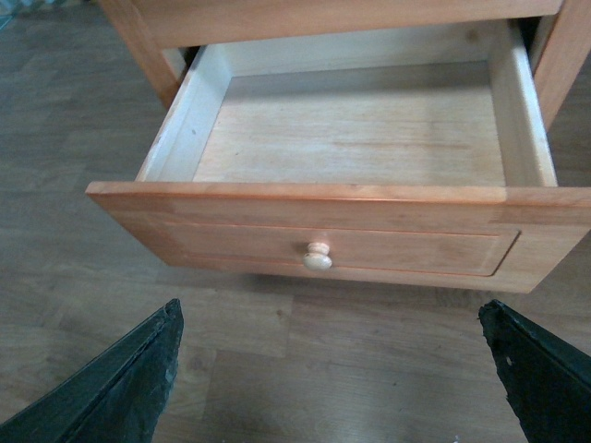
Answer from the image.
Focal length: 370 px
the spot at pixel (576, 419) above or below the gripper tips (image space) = below
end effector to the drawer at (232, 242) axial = 0.21 m
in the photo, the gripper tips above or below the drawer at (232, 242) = below
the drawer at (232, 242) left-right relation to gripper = left
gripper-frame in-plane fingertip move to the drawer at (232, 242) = left: 0.07 m and down: 0.11 m
